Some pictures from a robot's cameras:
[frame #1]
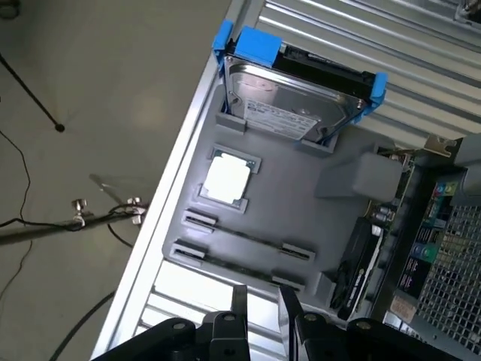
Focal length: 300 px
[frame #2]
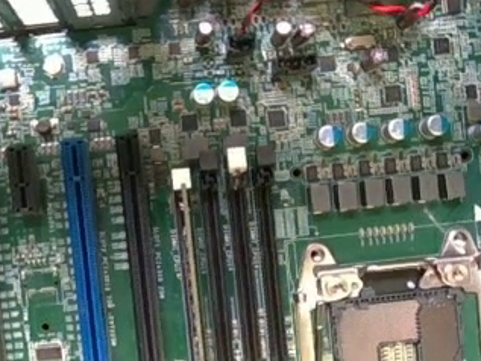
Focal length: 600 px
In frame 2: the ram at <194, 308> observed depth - 22.7 cm.
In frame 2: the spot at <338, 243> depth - 23.6 cm.
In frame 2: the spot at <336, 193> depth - 23.4 cm.
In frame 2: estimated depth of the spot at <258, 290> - 23.1 cm.
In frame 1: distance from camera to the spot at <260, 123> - 29.9 cm.
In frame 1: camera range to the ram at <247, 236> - 32.8 cm.
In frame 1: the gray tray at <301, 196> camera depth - 33.5 cm.
